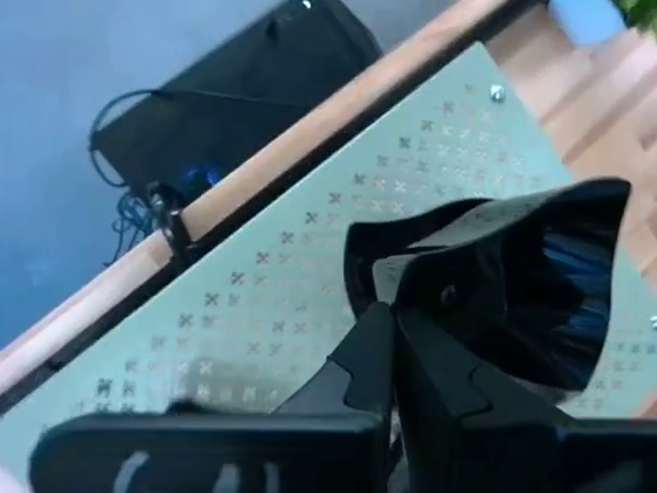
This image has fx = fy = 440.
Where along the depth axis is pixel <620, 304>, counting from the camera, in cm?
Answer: 25.3
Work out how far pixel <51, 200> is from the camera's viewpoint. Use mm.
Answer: 1142
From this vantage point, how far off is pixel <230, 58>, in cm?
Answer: 76.5
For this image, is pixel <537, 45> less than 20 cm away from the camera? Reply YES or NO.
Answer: NO
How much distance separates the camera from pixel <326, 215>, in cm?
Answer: 22.9
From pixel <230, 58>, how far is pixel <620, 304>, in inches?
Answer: 27.9
